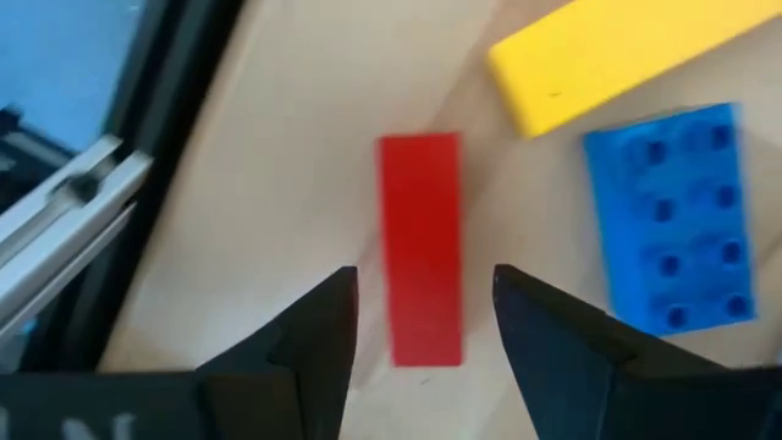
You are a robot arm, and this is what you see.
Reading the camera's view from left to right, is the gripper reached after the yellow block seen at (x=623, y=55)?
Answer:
No
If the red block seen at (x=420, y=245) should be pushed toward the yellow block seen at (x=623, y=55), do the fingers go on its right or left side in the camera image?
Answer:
Left
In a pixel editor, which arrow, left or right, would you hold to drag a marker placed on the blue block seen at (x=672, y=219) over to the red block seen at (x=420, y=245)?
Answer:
Left
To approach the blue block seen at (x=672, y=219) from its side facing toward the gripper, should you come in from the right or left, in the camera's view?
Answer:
Left
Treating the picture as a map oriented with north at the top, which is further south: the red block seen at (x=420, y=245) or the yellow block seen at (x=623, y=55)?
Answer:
The red block
